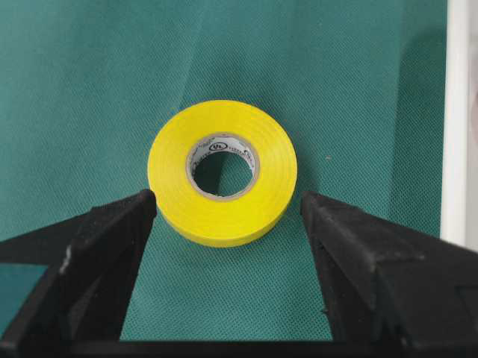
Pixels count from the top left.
A gripper closing on the yellow tape at [214, 126] needs an opening of about 7.3 centimeters.
